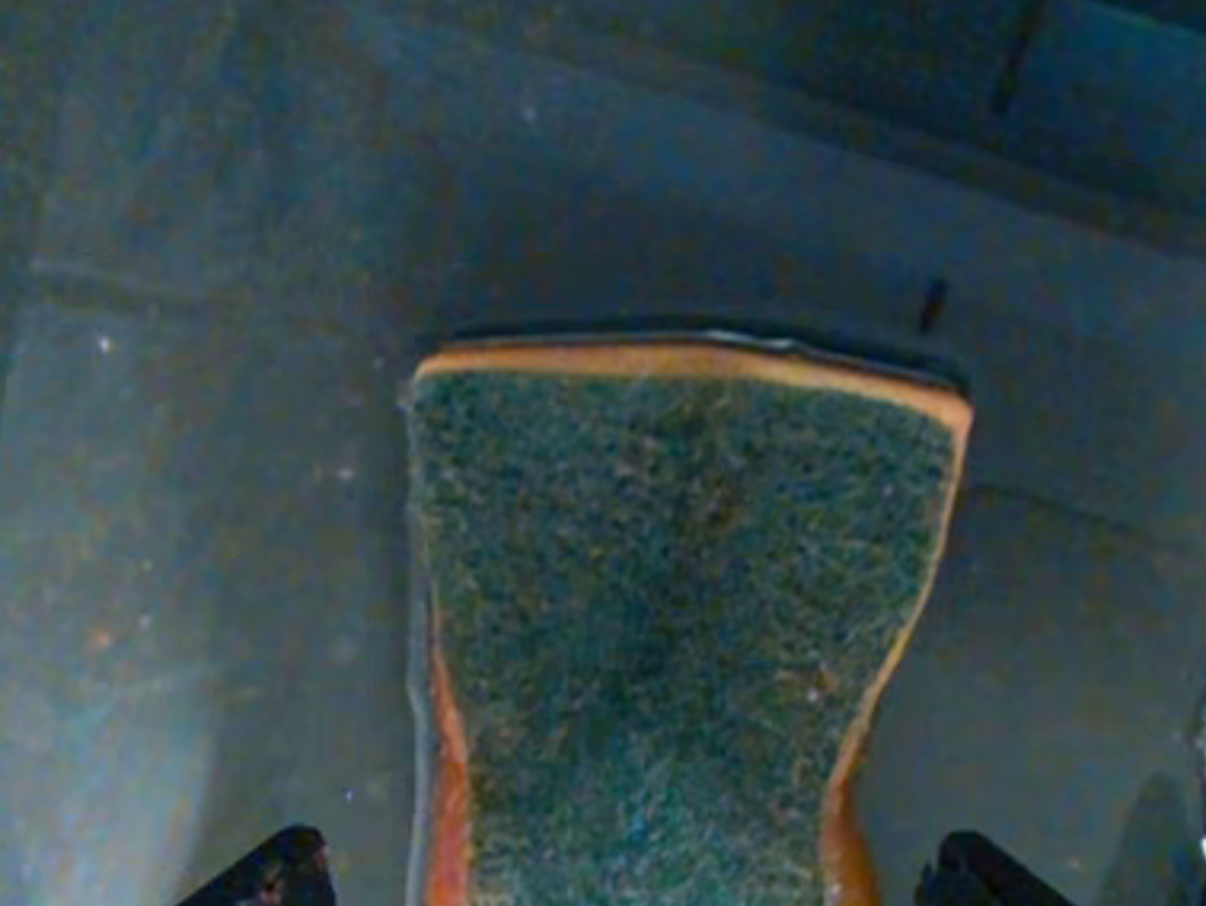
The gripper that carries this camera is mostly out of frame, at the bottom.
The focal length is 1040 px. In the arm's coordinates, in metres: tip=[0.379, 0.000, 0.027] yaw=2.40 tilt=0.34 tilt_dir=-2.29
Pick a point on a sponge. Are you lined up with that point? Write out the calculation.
Sponge: at (687, 492)
Going straight down, the gripper lands at: (617, 865)
Error right in the picture ≈ 0.007 m
Error up in the picture ≈ 0.036 m
Picture right, in the arm's axes = (cos(yaw), sin(yaw)) = (cos(2.40), sin(2.40)) = (-0.737, 0.675)
Picture up, in the arm's axes = (-sin(yaw), cos(yaw)) = (-0.675, -0.737)
Move = error right × picture right + error up × picture up = 0.007 × (-0.737, 0.675) + 0.036 × (-0.675, -0.737) = (-0.029, -0.022) m
Target = tip + move = (0.379, 0.000) + (-0.029, -0.022) = (0.350, -0.022) m
Length of the move = √((-0.029)² + (-0.022)²) = 0.036 m
Lined up (within 0.02 m)? 0.036 ≥ 0.02, so no
